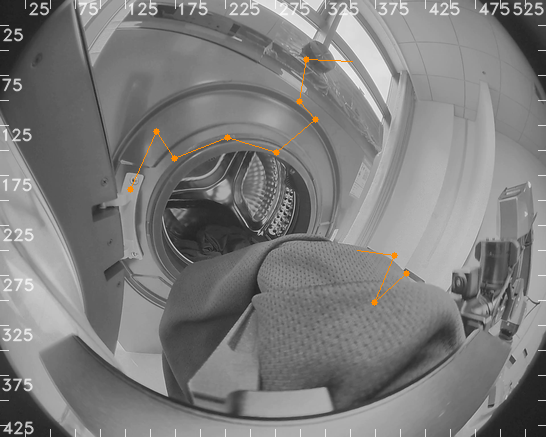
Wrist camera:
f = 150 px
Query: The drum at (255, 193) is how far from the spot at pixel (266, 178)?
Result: 0.071 metres.
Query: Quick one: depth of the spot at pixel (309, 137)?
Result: 0.227 metres.
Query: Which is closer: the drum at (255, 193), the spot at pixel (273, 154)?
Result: The spot at pixel (273, 154).
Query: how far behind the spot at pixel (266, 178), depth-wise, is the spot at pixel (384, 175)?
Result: 0.952 metres.
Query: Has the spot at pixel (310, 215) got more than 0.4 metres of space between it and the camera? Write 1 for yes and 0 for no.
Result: 0
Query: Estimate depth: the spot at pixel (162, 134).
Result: 0.135 metres.
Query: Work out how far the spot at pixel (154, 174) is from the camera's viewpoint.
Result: 0.149 metres.
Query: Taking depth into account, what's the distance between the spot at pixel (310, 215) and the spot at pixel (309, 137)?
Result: 0.157 metres.
